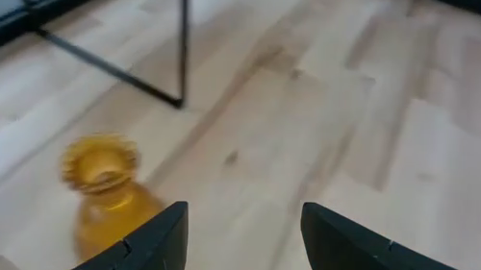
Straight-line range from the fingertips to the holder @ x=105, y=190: 3.2 inches.
